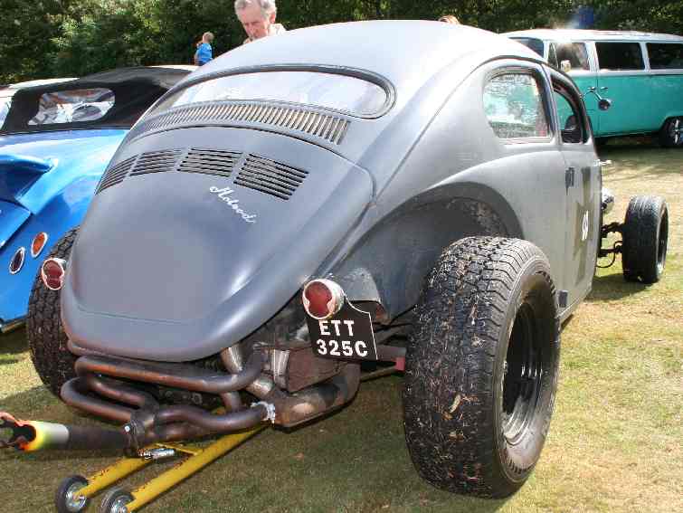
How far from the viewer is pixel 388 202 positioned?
2672 mm

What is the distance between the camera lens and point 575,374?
13.2 ft

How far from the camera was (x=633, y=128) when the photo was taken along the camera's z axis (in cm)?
1241

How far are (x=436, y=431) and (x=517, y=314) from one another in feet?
2.17

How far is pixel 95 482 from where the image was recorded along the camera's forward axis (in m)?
2.79

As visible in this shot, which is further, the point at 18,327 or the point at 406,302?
the point at 18,327

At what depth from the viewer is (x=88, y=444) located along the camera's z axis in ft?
7.79

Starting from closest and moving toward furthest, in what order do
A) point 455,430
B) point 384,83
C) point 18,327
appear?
point 455,430 → point 384,83 → point 18,327

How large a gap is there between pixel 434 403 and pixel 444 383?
0.07 m

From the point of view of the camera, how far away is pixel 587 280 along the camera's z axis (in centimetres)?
447

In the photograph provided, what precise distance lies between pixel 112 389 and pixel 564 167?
7.30 ft

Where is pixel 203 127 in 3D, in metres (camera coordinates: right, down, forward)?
(-0.50, -0.47, 2.99)

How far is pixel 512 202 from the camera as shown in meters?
3.21

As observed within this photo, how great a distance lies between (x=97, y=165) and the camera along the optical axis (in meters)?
4.91

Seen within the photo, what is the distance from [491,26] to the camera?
20.1 meters

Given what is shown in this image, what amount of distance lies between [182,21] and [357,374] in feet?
83.5

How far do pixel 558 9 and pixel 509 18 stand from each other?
1.28 meters

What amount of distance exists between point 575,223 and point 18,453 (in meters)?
2.72

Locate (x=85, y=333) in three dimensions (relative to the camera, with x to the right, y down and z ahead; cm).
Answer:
(-80, 24, 256)

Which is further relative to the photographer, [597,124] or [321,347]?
[597,124]

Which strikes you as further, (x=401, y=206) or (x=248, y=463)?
(x=248, y=463)

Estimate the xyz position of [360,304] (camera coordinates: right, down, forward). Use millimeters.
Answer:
(63, 160, 2746)

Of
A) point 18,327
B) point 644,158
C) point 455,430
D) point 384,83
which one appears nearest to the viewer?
point 455,430
